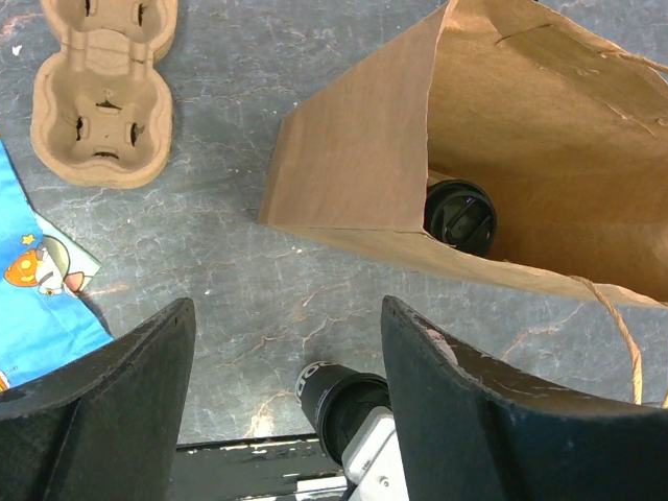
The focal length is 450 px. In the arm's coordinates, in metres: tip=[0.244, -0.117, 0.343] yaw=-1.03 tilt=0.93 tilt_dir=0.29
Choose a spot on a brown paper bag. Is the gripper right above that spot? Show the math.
Brown paper bag: at (501, 101)
Going straight down, the gripper lands at: (188, 272)
Gap right in the image ≈ 0.205 m
Gap up in the image ≈ 0.128 m
Image right, in the arm's axes = (cos(yaw), sin(yaw)) = (cos(-1.03), sin(-1.03)) = (0.515, -0.857)
Image up, in the arm's axes = (-sin(yaw), cos(yaw)) = (0.857, 0.515)
Move = gap right × image right + gap up × image up = 0.205 × (0.515, -0.857) + 0.128 × (0.857, 0.515) = (0.215, -0.110) m
New position = tip + move = (0.244, -0.117) + (0.215, -0.110) = (0.459, -0.227) m
Distance to move = √(0.215² + (-0.110)²) = 0.242 m
Lined up (within 0.02 m)? 0.242 ≥ 0.02, so no
